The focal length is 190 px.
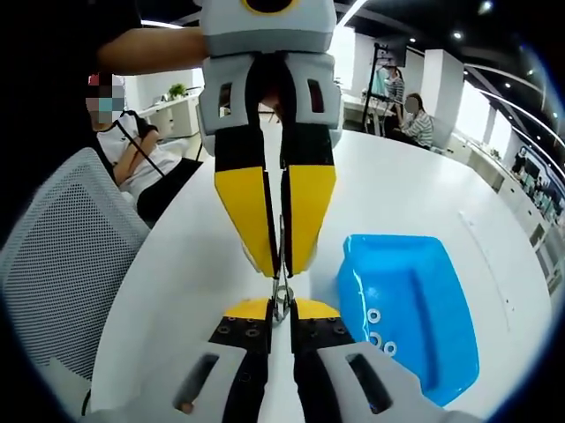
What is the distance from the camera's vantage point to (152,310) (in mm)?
136

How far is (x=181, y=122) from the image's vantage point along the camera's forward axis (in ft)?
8.56

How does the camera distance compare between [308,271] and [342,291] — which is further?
[308,271]

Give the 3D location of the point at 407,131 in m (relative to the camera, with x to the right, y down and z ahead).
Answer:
(1.363, -0.926, 1.566)

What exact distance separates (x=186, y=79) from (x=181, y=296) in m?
4.42

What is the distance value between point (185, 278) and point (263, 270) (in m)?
0.14

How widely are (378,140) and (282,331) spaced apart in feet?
2.18

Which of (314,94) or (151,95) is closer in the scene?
(314,94)

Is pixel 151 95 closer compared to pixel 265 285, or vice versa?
pixel 265 285

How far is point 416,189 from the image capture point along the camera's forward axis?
13.03 inches

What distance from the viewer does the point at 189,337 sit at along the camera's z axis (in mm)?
125

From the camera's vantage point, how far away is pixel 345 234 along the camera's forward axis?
0.750 feet

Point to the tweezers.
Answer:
(281,293)

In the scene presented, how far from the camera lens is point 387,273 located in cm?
17.8

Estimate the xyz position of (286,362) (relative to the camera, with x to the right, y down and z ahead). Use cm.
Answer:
(0.3, 12.0, 11.8)

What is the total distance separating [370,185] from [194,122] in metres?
3.37

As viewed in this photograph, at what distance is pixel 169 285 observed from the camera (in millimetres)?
162

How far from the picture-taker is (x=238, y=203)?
0.07 metres
